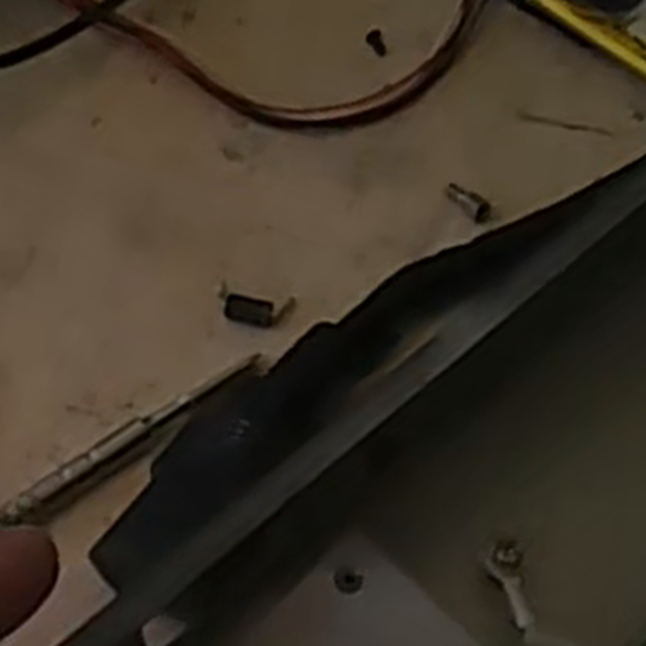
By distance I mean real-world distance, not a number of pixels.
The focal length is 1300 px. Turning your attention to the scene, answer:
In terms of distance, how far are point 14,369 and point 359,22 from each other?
119 mm

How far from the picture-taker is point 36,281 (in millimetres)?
268

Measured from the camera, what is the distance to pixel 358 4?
0.314 meters

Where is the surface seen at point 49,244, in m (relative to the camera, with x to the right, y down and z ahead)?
(-0.057, -0.016, 0.274)

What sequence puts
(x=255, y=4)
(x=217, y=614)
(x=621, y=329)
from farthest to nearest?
(x=255, y=4) → (x=621, y=329) → (x=217, y=614)

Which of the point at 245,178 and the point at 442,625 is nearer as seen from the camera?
the point at 442,625

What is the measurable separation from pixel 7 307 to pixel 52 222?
2.3 cm

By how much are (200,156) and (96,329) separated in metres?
0.050

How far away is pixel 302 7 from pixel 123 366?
0.353 feet

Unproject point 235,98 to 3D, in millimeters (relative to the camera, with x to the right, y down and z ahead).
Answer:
(-20, -51, 296)

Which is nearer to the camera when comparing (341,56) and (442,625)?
(442,625)

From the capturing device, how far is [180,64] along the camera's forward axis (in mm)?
302

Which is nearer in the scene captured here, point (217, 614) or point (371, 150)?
point (217, 614)

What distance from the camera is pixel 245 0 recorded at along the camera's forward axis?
0.316 metres

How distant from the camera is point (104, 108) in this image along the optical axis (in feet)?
0.964

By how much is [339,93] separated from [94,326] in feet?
0.265

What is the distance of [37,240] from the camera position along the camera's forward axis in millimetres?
275

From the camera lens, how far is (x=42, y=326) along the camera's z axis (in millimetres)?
262

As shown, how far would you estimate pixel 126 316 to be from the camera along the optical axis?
264mm

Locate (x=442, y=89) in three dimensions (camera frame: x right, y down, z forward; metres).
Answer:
(0.027, -0.053, 0.298)

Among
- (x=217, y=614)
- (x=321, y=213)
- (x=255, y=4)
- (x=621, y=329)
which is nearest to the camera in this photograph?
(x=217, y=614)

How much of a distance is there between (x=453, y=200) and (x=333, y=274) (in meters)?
0.033

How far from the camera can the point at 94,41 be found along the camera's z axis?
0.996 ft
